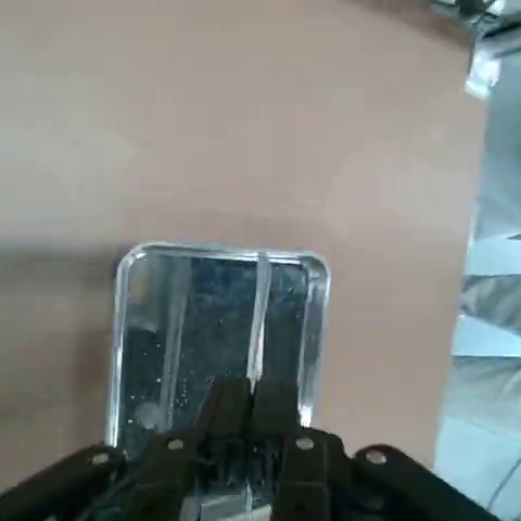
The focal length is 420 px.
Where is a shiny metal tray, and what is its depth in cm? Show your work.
Position in the image: (204, 314)
Opposite edges: (113, 347), (318, 360)
Span in the image = √((318 − 113)² + (360 − 347)²) = 205 px
Actual span ≈ 20.4 cm
Depth = focal length × actual span ÷ span in the image = 420 × 20.4 ÷ 205 = 41.8 cm
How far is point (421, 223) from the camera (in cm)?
51.8
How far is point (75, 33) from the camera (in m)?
0.309
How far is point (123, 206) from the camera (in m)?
0.341
